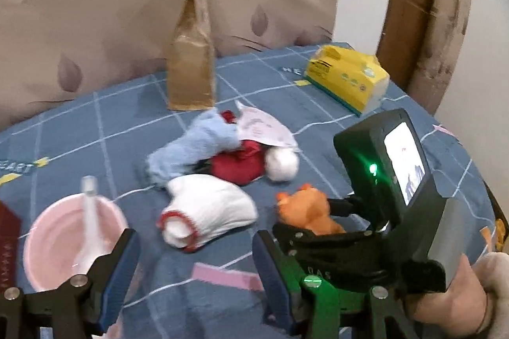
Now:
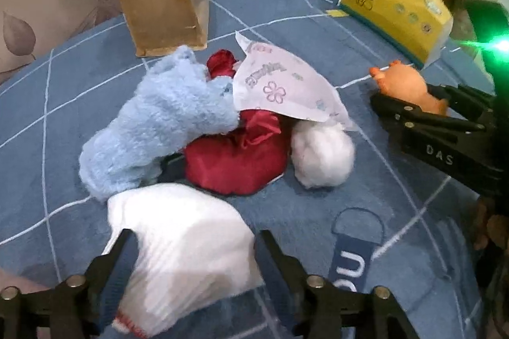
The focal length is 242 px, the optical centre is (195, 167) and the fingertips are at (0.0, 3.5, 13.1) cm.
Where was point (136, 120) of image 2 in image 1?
[195, 138]
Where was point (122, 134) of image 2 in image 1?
[185, 145]
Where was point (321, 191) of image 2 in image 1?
[281, 183]
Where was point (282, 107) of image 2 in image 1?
[260, 139]
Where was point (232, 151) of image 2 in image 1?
[236, 160]
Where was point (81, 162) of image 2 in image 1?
[151, 162]
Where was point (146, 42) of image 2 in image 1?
[176, 99]
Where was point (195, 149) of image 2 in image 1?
[217, 158]
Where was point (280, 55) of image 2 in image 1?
[260, 114]
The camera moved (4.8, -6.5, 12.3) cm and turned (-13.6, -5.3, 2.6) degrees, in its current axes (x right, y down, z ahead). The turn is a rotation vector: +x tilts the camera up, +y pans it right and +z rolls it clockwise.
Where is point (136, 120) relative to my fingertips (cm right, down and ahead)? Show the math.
In image 1: (195, 138)
Lens distortion: small
Corrected for the turn = (195, 138) rotated by (13.6, 5.3, -2.6) degrees = (215, 76)
Disparity in x = 215 - 136 = 79 px
Pixels from centre = 215 - 195 = 20 px
Depth = (focal length · move right - pixels from centre · move ahead) / disparity = (242 · 4.8 - 20 · 12.3) / 79 = (1161.6 - 246) / 79 = 915.6 / 79 = 11.6 cm
Right of the camera = (x - centre x) · depth / focal length = (136 - 195) · 11.6 / 242 = -2.8 cm
Down from the camera = (y - centre y) · depth / focal length = (120 - 167) · 11.6 / 242 = -2.3 cm
From the fingertips = (right, down, depth) - fingertips = (-2.8, -2.3, 11.6) - (0.0, 3.5, 13.1) = (-2.8, -5.8, -1.5) cm
Between the fingers? no
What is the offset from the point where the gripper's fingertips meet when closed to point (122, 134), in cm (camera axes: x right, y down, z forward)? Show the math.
In image 1: (185, 145)
Lens distortion: small
Corrected for the turn = (185, 145) rotated by (13.6, 5.3, -2.6) degrees = (205, 85)
Disparity in x = 205 - 122 = 83 px
Pixels from centre = 205 - 195 = 10 px
Depth = (focal length · move right - pixels from centre · move ahead) / disparity = (242 · 4.8 - 10 · 12.3) / 83 = (1161.6 - 123) / 83 = 1038.6 / 83 = 12.5 cm
Right of the camera ≈ -4.0 cm
Down from the camera ≈ -1.8 cm
From the fingertips = (right, down, depth) - fingertips = (-4.0, -1.8, 12.5) - (0.0, 3.5, 13.1) = (-4.0, -5.3, -0.6) cm
Between the fingers? no
